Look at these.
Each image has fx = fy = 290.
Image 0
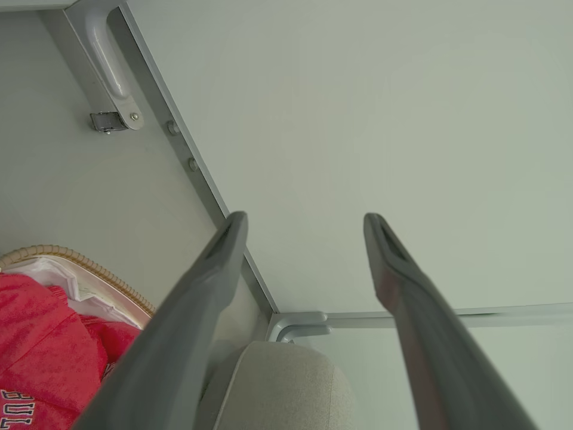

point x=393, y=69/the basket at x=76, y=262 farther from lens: Point x=393, y=69.
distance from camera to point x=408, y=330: 0.073 m.
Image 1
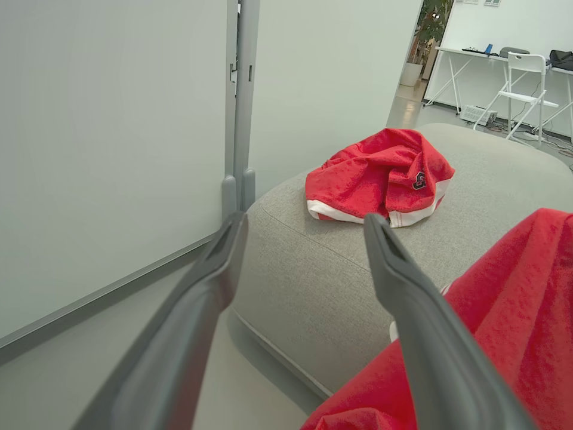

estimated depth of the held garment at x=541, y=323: 0.163 m.
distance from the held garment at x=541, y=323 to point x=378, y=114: 1.283 m.
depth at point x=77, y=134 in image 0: 0.509 m.
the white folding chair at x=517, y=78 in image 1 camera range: 2.547 m.
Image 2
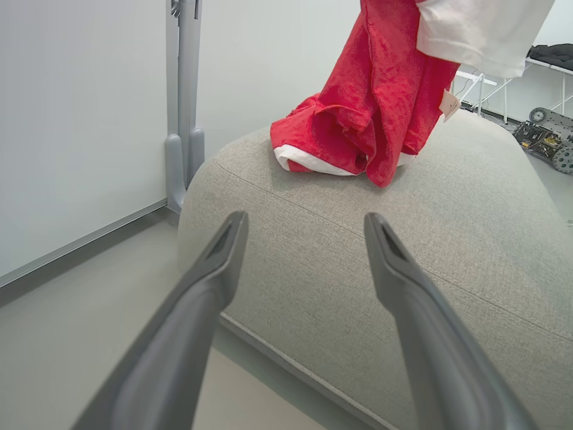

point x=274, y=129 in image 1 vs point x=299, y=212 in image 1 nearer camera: Point x=299, y=212 in image 1.
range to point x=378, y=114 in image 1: 1.304 m.
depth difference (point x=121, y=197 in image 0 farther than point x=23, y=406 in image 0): 0.309 m.
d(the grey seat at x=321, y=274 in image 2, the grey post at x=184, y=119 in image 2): 0.499 m.
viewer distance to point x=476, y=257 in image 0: 0.689 m.
